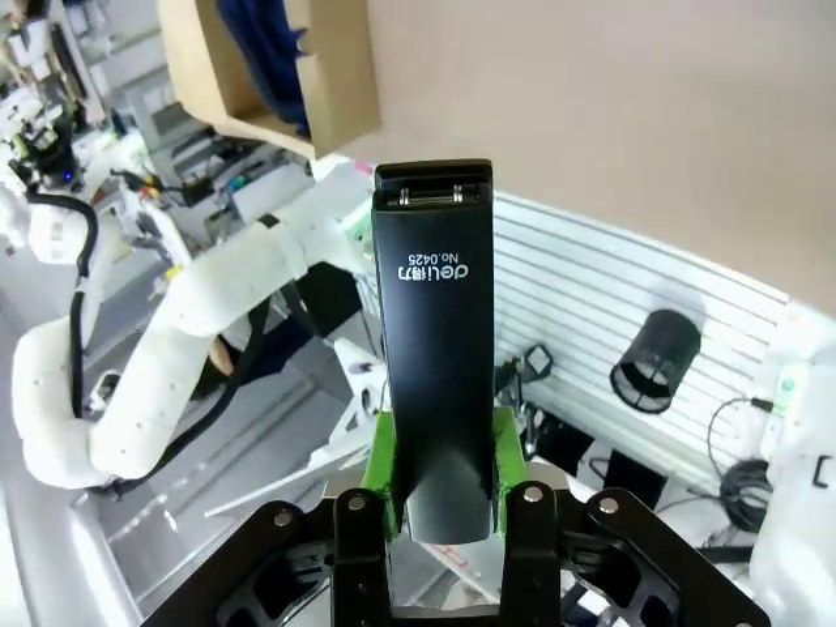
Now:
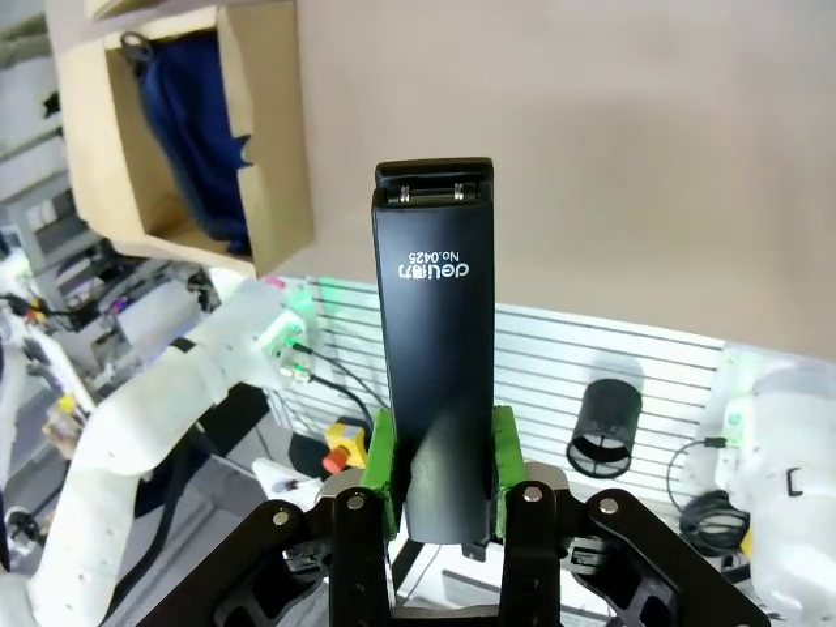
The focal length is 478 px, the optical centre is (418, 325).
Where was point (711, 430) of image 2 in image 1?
[762, 389]
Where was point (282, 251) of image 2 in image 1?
[342, 135]
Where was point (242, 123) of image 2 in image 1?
[298, 17]
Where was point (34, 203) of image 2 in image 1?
[153, 87]
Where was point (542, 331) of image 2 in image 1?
[610, 247]
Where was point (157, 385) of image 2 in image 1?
[236, 256]
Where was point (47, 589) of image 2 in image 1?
[106, 434]
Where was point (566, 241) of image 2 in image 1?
[607, 148]
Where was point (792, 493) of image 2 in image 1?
[816, 483]
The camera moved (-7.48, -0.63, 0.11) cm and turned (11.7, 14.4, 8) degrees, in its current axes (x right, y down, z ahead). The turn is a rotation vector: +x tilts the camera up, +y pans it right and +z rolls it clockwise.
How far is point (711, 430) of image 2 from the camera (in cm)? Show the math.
Same point in image 1: (762, 389)
Lens distortion: too large to triangulate
Estimated depth ≈ 51.3 cm
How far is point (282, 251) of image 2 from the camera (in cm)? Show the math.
Same point in image 1: (342, 135)
Lens distortion: too large to triangulate
Estimated depth ≈ 42.3 cm
